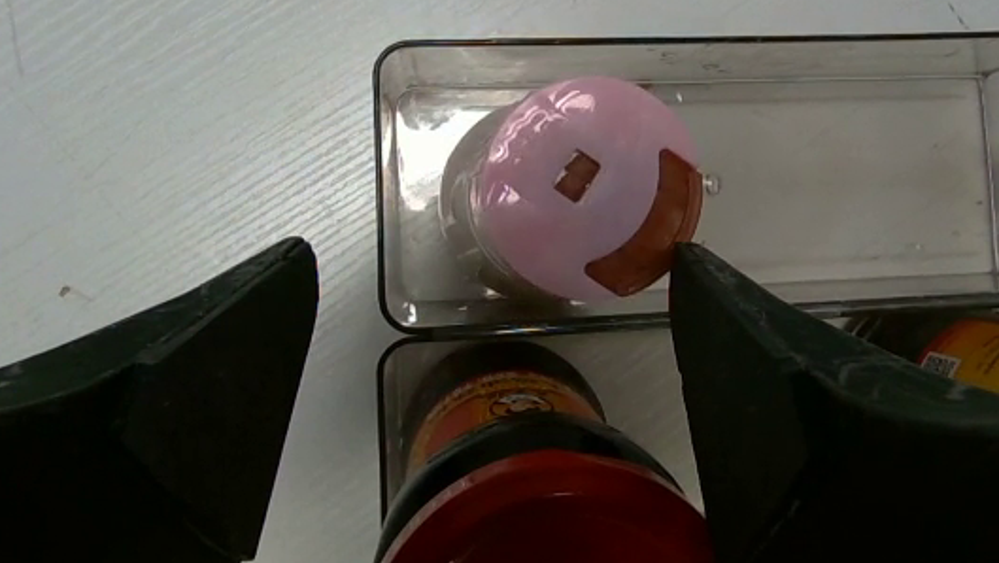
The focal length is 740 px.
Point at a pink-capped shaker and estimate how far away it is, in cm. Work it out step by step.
Pixel: (571, 199)
Edges: (571, 80), (571, 299)
Apparent size = 299 - 80 = 219 px
Physical size ≈ 4.4 cm
Distance = focal length · physical size / apparent size = 740 · 4.4 / 219 = 14.9 cm
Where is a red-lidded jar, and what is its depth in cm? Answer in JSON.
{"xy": [527, 514], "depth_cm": 11.6}
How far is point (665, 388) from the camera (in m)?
0.259
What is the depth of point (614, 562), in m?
0.117
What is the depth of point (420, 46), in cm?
20.0
